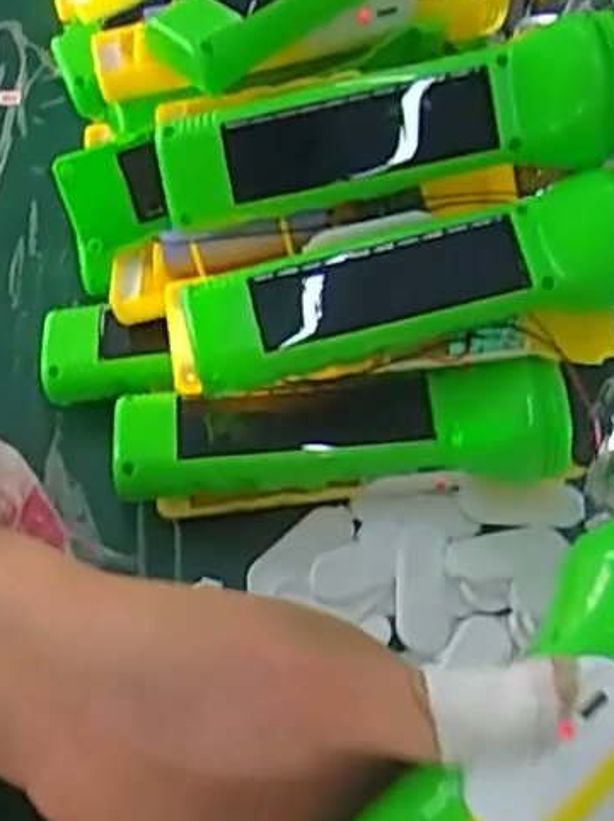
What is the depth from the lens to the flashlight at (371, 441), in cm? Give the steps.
Edges: (112, 447), (573, 418)
True size parallel to the image plane ≈ 16.9 cm
Size in the image = sqrt((573 - 112)^2 + (447 - 418)^2) = 462 px
Focal length ≈ 980 px
Depth = focal length * true size / size in the image = 980 * 16.9 / 462 = 35.8 cm
